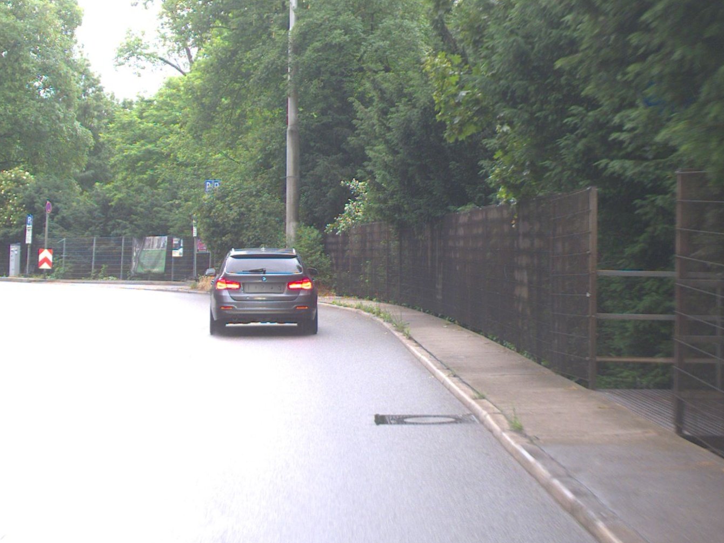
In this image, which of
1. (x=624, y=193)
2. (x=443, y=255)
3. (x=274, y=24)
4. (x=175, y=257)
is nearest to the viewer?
(x=624, y=193)

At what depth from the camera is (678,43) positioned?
1006cm

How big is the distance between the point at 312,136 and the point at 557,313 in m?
32.7

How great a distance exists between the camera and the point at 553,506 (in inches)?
418

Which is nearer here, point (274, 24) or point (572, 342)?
point (572, 342)

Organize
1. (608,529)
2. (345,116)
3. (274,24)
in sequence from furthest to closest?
(274,24) > (345,116) > (608,529)

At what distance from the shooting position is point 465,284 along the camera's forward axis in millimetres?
33241

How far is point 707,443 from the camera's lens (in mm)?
13486

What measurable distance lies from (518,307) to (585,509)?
14.9 meters

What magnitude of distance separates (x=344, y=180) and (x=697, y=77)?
42.9m

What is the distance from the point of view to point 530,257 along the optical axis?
77.6ft

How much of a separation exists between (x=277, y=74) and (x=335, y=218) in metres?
4.79

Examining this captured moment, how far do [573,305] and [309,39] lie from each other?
34.4m

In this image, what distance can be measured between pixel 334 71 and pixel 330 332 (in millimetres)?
28213

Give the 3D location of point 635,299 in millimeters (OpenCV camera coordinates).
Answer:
(2815, 284, 19134)

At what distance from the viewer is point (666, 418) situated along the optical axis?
15349 mm

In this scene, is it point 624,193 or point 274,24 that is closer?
point 624,193

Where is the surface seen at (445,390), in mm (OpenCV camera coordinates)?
(873, 1227, 19264)

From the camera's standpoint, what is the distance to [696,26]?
9.89 m

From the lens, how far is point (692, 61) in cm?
993

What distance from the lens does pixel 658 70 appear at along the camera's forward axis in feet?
38.9

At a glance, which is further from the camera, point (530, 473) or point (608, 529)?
point (530, 473)

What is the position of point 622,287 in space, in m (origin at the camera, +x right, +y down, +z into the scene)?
(2.87, 0.18, 20.51)
